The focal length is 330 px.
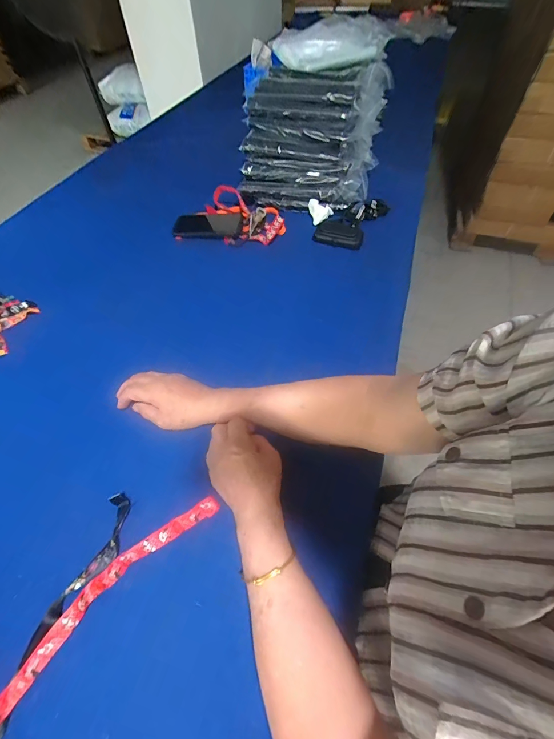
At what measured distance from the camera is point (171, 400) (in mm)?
472

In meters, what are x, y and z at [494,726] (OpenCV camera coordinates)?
(0.110, 0.181, 0.166)

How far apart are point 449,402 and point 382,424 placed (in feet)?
0.353

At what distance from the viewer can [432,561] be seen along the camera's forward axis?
24.9 centimetres

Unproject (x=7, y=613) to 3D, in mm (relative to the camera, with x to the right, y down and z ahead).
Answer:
(-306, 277, 373)

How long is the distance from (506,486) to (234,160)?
2.972 feet

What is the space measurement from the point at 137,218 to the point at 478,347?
87.9 centimetres

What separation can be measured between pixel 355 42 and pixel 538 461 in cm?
137.0

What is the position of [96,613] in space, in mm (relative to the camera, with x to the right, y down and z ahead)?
(-197, 267, 359)

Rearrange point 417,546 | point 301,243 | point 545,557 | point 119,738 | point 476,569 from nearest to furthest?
1. point 545,557
2. point 476,569
3. point 417,546
4. point 119,738
5. point 301,243

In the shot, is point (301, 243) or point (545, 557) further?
point (301, 243)

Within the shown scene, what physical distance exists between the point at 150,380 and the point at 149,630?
0.988 ft

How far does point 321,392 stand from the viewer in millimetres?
438

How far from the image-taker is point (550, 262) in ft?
6.862

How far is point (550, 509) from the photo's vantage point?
201 millimetres

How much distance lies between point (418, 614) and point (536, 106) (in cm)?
220.7

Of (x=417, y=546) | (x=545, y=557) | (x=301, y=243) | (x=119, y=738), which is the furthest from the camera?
(x=301, y=243)

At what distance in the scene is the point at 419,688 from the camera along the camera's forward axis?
206 millimetres

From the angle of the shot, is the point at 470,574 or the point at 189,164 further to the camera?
the point at 189,164

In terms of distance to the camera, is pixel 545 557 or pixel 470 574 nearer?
pixel 545 557

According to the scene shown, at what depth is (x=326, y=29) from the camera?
106.0 centimetres

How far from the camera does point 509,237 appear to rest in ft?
6.844

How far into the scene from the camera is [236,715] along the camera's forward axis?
12.54 inches
